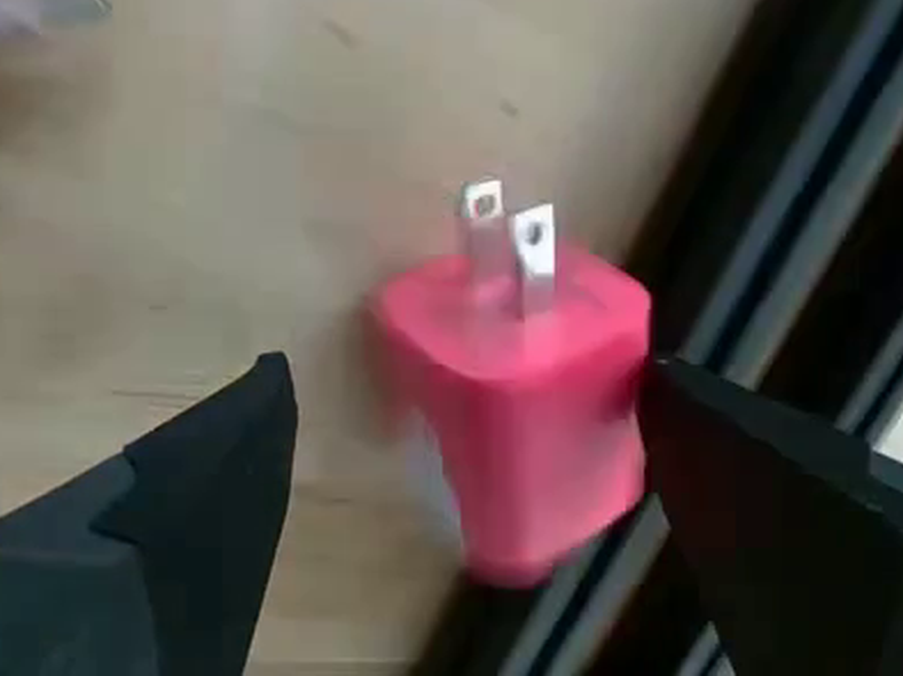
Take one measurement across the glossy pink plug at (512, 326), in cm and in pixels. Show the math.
Physical size ≈ 5.5 cm
Edge pixels: (460, 206), (602, 529)
Apparent size = √((602 - 460)² + (529 - 206)²) = 353 px
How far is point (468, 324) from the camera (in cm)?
10.8
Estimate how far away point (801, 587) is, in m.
0.070
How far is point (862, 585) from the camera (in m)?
0.062
